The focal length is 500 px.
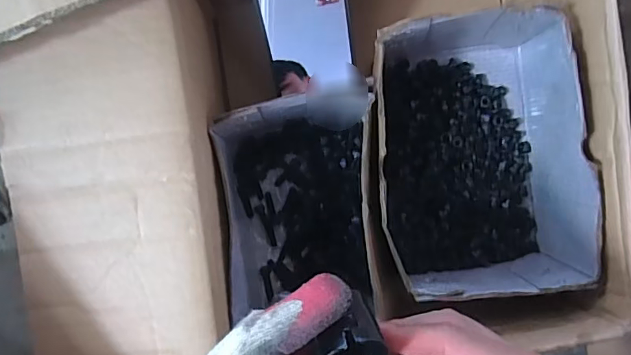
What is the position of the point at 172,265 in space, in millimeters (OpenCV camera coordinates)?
(-97, 60, 338)

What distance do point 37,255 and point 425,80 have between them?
343 millimetres

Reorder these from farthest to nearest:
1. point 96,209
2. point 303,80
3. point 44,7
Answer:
point 303,80 → point 96,209 → point 44,7

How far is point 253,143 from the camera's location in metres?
0.458

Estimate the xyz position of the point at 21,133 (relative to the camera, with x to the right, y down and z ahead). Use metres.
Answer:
(-0.202, -0.030, 0.339)

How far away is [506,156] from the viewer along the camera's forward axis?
1.480 feet

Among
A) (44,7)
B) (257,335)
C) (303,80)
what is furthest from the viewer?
(303,80)

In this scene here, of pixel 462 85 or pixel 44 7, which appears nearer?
pixel 44 7

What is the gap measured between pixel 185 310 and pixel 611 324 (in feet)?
0.971

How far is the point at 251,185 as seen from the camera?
0.457 meters

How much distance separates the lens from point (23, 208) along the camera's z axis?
0.347m

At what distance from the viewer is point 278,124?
17.63 inches

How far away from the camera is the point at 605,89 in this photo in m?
0.355

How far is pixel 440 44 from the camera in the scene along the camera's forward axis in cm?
45.7

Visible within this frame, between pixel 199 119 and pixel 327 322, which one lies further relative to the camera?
pixel 199 119

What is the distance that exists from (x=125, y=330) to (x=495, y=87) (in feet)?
1.197

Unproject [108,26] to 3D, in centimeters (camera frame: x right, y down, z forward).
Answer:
(-13.8, -10.1, 33.0)

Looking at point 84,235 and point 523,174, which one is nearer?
point 84,235

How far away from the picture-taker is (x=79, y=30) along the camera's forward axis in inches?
13.01

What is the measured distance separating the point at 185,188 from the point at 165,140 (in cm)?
3.5

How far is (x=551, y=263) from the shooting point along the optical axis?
420mm

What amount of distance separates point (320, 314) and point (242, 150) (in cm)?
25.4

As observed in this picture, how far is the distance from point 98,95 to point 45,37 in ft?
0.173
